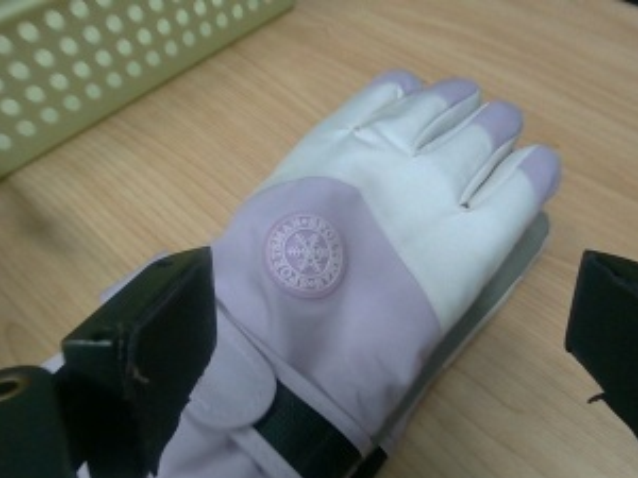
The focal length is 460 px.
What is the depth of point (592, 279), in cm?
8.7
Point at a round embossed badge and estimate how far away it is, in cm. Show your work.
Location: (305, 247)
Opposite edges: (305, 213), (305, 296)
Apparent size = 296 - 213 = 83 px
Actual size ≈ 3.0 cm
Depth = focal length × actual size / apparent size = 460 × 3.0 / 83 = 16.6 cm
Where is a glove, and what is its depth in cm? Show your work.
Location: (364, 247)
Opposite edges: (230, 227), (429, 377)
Apparent size = √((429 - 230)² + (377 - 227)²) = 249 px
Actual size ≈ 9.8 cm
Depth = focal length × actual size / apparent size = 460 × 9.8 / 249 = 18.1 cm
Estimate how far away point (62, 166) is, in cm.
28.1
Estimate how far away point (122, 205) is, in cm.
26.5
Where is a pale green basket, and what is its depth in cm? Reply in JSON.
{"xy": [20, 69], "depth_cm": 24.9}
